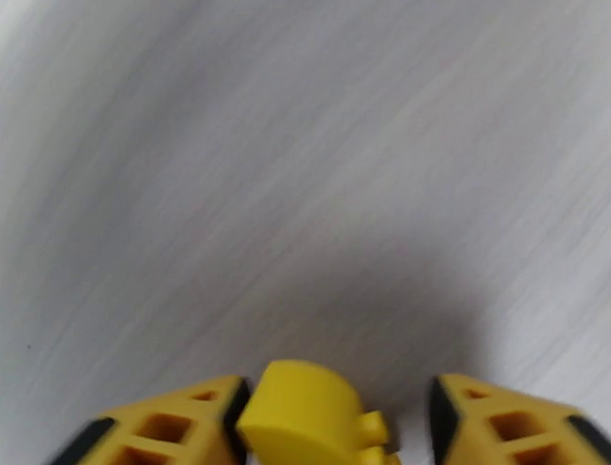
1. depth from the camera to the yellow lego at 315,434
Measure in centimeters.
Roughly 6.9 cm.
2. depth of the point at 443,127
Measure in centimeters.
Roughly 9.2 cm.
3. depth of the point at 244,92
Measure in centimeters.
Roughly 9.7 cm.
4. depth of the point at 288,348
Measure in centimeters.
Roughly 10.1 cm.
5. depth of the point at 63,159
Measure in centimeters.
Roughly 10.6 cm.
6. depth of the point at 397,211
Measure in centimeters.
Roughly 9.5 cm.
